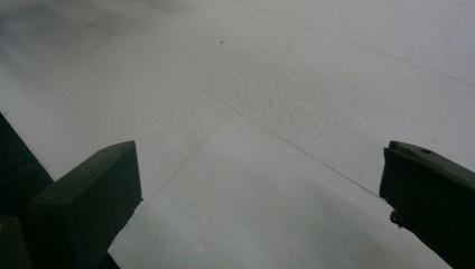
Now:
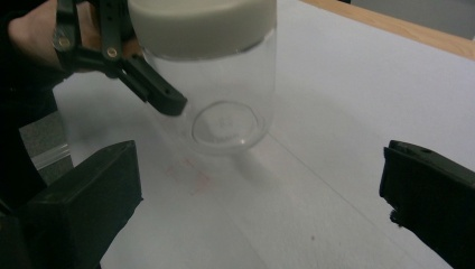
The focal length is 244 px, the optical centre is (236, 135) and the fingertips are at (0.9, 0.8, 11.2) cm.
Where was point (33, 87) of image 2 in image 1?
out of view
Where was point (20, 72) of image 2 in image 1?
out of view
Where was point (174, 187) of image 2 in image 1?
[79, 47]
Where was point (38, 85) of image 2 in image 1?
out of view
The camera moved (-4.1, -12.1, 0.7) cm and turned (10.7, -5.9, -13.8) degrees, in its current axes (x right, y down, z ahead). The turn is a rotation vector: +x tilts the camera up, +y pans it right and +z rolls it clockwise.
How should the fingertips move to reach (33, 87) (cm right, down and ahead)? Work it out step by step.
Same point in image 1: out of view, so can't triangulate
Estimated depth ≈ 24.3 cm
Right of the camera ≈ -20.5 cm
Down from the camera ≈ -4.8 cm
Offset = (right, down, depth) - fingertips = (-20.5, -4.8, 24.3) - (0.9, 0.8, 11.2) = (-21.4, -5.6, 13.1) cm
Between the fingers? no
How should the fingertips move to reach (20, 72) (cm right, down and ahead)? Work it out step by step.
Same point in image 1: out of view, so can't triangulate
Estimated depth ≈ 22.5 cm
Right of the camera ≈ -20.1 cm
Down from the camera ≈ -5.9 cm
Offset = (right, down, depth) - fingertips = (-20.1, -5.9, 22.5) - (0.9, 0.8, 11.2) = (-21.0, -6.7, 11.3) cm
Between the fingers? no
